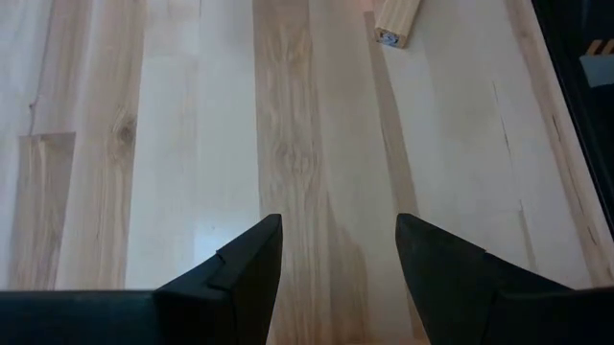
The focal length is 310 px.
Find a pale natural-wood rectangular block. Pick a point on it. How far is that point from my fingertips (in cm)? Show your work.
Where the fingertips would meet: pixel (338, 230), depth ≈ 11.0 cm
Pale natural-wood rectangular block: pixel (395, 19), depth ≈ 23.6 cm
Ahead = object depth − fingertip depth = 23.6 − 11.0 = 12.6 cm
Right of the fingertips ≈ 5.6 cm
Down from the fingertips ≈ -13.9 cm
Straight-line distance = √(ahead² + right² + down²) = √(12.6² + 5.6² + (-13.9)²) = 19.6 cm
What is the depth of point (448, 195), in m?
0.21
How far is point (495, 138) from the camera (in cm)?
22.6
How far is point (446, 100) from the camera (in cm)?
23.4
